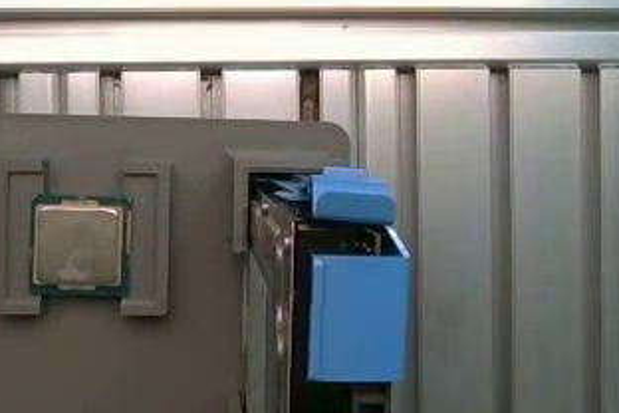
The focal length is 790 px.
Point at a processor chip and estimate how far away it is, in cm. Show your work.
Pixel: (78, 233)
Edges: (78, 295), (81, 198)
Size in the image = sqrt((81 - 78)^2 + (295 - 198)^2) = 97 px
Real size ≈ 3.7 cm
Distance = focal length * real size / size in the image = 790 * 3.7 / 97 = 30.1 cm
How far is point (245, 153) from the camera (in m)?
0.29
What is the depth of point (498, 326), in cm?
33.1
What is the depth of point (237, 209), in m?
0.28
